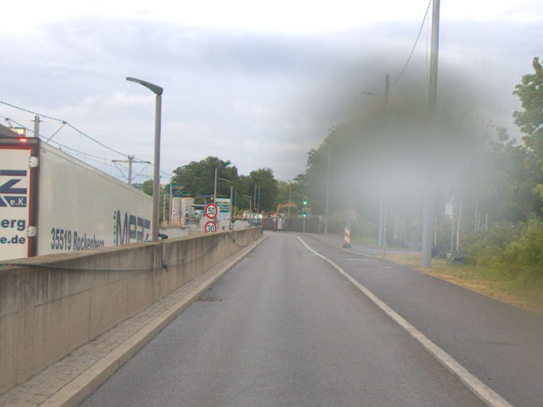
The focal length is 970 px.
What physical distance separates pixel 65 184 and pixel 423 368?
8.90 metres

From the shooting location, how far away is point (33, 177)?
593 inches

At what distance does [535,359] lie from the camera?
10651 mm

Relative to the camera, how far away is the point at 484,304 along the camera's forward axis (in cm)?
1799

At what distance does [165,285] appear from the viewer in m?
17.6

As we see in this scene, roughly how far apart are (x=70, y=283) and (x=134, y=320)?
3.78 meters

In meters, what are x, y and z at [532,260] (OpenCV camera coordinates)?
(6.52, 1.34, 24.00)

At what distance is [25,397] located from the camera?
7.65 metres

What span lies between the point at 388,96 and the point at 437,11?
104ft

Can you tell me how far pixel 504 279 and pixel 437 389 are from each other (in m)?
17.9

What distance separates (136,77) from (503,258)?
1986cm

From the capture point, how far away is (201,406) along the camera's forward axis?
8046 millimetres

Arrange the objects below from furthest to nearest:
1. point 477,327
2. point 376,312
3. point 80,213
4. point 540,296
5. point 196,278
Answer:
point 196,278, point 540,296, point 80,213, point 376,312, point 477,327

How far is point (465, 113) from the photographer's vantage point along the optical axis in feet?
123

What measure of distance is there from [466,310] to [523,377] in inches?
290

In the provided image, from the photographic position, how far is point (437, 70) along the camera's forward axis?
33703 millimetres

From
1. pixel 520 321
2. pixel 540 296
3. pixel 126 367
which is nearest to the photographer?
pixel 126 367

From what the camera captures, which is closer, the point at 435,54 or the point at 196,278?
the point at 196,278

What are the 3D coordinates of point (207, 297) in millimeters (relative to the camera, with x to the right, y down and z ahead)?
(-1284, 1801, 19578)

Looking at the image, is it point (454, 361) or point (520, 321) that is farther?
point (520, 321)

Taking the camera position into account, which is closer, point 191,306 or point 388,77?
point 191,306

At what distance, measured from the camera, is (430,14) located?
34.0m

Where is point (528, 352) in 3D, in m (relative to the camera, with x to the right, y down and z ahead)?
(2.99, 1.66, 11.18)
